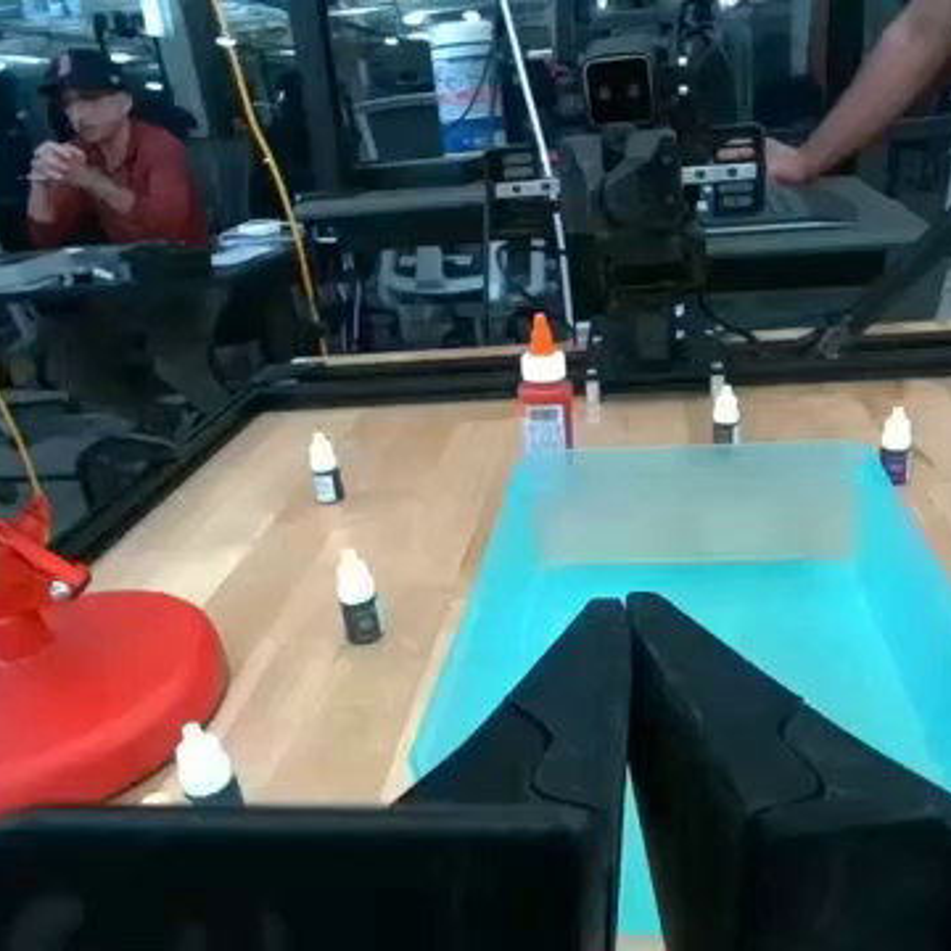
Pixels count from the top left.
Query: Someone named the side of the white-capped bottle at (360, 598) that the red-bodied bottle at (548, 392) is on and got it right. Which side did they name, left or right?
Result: right
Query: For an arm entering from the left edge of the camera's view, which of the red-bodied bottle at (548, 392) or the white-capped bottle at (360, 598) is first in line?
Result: the white-capped bottle
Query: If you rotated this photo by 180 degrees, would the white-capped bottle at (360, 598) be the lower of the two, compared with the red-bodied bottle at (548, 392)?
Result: no
